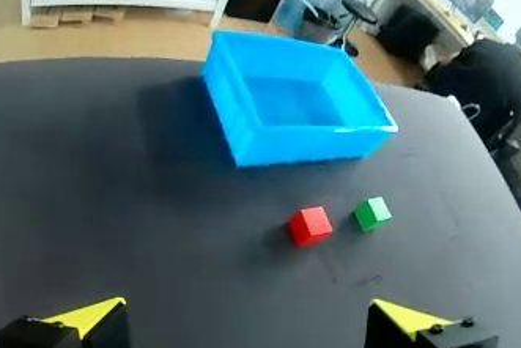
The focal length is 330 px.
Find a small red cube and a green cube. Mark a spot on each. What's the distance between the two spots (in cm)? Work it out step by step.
Small red cube: at (310, 227), depth ≈ 32.6 cm
Green cube: at (373, 214), depth ≈ 37.0 cm
Difference across the image ≈ 8.6 cm
Depth difference = 37.0 − 32.6 = 4.4 cm
Straight-line distance = √(difference across the image² + depth difference²) = √(8.6² + 4.4²) = 9.7 cm
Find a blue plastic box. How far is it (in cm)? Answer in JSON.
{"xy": [291, 101], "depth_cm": 46.5}
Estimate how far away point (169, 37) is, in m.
1.621
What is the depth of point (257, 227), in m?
0.336
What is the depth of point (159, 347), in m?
0.240
